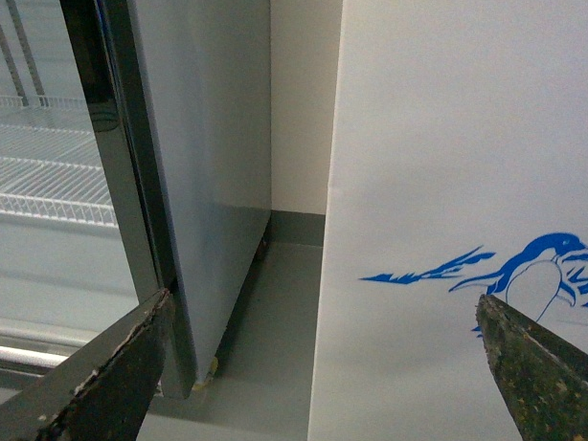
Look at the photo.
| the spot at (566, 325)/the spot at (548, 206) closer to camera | the spot at (548, 206) |
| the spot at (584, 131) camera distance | 23 centimeters |
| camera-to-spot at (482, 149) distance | 25 centimeters |
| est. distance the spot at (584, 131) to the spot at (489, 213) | 7 centimeters |
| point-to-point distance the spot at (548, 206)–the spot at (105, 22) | 35 centimeters |
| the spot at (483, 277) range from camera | 30 centimeters |
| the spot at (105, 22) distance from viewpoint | 29 centimeters |
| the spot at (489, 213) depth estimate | 27 centimeters |
